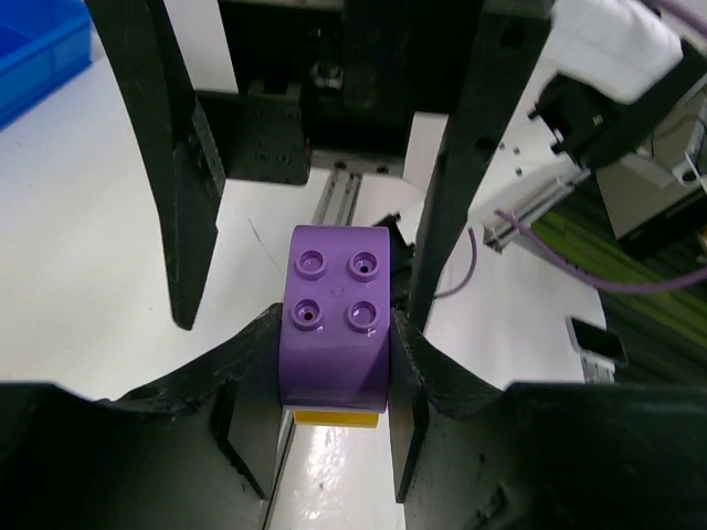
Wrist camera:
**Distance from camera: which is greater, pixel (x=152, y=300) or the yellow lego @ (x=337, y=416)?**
Pixel (x=152, y=300)

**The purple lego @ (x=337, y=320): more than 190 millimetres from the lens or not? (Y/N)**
N

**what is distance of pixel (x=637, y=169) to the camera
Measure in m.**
~0.763 metres

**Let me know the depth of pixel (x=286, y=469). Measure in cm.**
~46.6 centimetres

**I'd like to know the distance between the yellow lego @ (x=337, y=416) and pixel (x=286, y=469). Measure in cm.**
~37.4 centimetres

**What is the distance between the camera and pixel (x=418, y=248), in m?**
~0.166 metres

